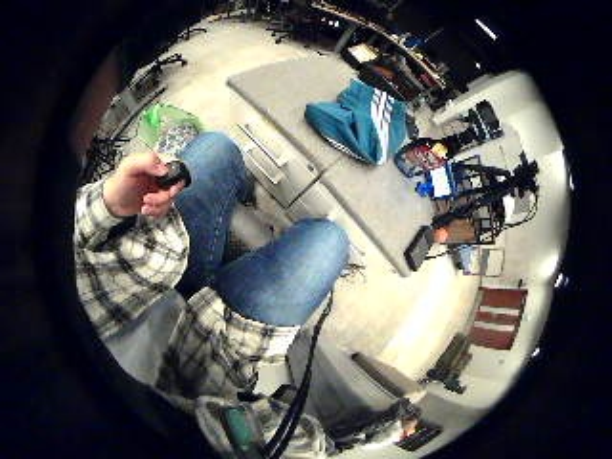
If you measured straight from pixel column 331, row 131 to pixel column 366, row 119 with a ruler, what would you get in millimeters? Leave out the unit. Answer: 108
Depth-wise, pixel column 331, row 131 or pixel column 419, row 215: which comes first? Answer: pixel column 331, row 131
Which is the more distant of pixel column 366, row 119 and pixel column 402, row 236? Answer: pixel column 402, row 236
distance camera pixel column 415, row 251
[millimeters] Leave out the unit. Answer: 331
